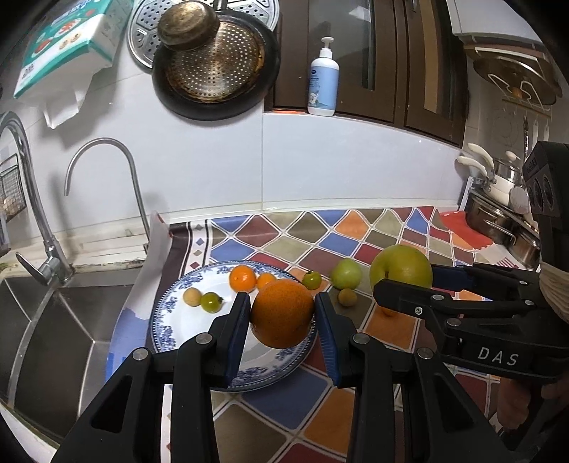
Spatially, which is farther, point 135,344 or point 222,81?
point 222,81

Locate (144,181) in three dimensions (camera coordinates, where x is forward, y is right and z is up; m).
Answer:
(0.370, -0.279, 0.124)

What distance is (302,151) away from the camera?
42.3cm

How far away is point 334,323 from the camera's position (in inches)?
3.53

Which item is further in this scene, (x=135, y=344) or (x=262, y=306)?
(x=135, y=344)

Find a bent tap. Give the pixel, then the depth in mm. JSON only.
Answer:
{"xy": [134, 173], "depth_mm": 274}

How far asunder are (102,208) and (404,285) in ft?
1.799

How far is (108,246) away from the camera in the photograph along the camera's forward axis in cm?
39.4

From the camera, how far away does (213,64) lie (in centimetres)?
25.5

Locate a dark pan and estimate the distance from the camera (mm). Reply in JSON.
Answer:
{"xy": [213, 71], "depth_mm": 263}

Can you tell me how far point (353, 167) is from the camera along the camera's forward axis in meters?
0.466

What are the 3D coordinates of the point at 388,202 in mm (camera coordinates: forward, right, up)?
(536, 290, 107)

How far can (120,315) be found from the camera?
239 mm

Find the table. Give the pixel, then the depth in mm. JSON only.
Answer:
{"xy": [329, 420], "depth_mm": 163}

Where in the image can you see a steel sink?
(53, 338)

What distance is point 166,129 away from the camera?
33.0cm

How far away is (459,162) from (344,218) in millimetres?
489

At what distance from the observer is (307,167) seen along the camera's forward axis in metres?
0.443

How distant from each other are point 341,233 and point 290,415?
39.1 centimetres

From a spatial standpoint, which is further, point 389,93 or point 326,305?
point 389,93

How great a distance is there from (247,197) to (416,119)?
557mm

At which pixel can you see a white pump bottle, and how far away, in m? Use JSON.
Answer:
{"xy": [323, 82], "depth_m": 0.354}
